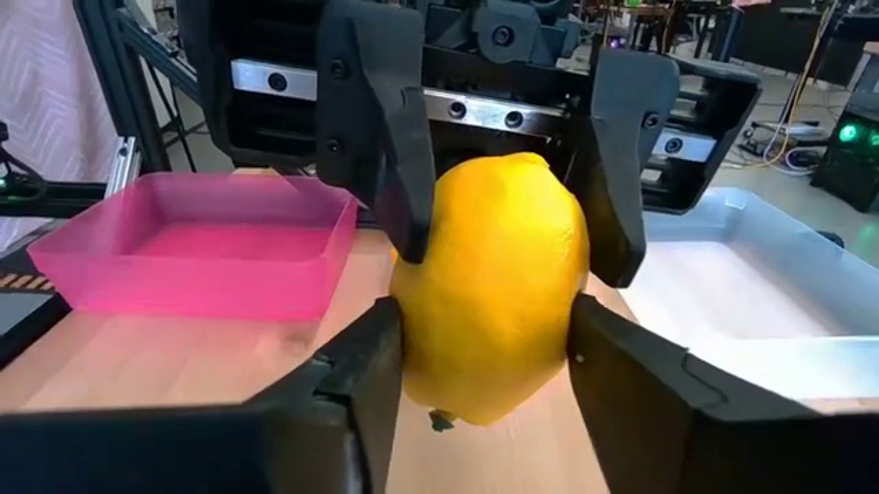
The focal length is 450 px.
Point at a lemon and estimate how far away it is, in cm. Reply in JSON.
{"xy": [489, 287], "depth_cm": 9.2}
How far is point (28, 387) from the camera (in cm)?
32.9
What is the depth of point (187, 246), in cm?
50.6
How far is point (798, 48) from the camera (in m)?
3.535
